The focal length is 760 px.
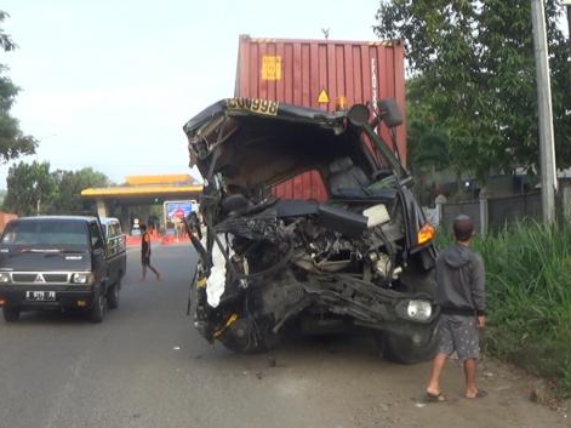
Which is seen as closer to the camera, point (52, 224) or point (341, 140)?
point (341, 140)

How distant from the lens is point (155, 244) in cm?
5158

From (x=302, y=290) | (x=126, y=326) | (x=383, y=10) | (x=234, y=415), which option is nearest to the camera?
(x=234, y=415)

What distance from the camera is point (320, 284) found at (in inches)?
295

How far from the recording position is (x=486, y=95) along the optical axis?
12.9 meters

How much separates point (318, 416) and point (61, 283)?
611 cm

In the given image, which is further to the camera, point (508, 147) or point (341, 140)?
point (508, 147)

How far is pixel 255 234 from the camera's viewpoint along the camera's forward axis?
23.7 feet

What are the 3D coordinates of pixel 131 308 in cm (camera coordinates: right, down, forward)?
(-283, 174, 1405)

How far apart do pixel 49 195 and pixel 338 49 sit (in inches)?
2407

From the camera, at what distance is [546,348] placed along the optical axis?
6977 mm

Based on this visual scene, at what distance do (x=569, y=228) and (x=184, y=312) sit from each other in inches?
277

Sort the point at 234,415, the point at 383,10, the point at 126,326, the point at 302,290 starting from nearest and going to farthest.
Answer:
1. the point at 234,415
2. the point at 302,290
3. the point at 126,326
4. the point at 383,10

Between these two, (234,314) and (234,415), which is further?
(234,314)

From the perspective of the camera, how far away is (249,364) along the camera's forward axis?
8.21 m

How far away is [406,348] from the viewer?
7920mm

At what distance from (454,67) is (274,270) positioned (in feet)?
23.7

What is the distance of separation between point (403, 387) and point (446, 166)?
16034 millimetres

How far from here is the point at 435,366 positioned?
6.50 metres

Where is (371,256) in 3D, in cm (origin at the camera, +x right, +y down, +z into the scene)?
(86, 42, 758)

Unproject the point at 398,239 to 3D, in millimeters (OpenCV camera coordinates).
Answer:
(1134, 256, 7645)

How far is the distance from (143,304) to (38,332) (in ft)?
12.5

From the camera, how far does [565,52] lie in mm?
13031
